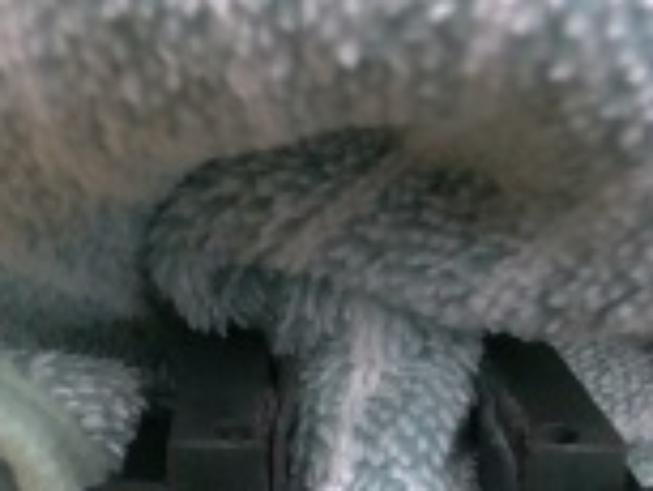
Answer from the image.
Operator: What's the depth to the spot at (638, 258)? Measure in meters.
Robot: roughly 0.078 meters
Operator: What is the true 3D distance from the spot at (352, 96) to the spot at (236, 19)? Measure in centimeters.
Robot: roughly 1.9 centimeters
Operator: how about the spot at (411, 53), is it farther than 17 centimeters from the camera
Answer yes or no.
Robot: no
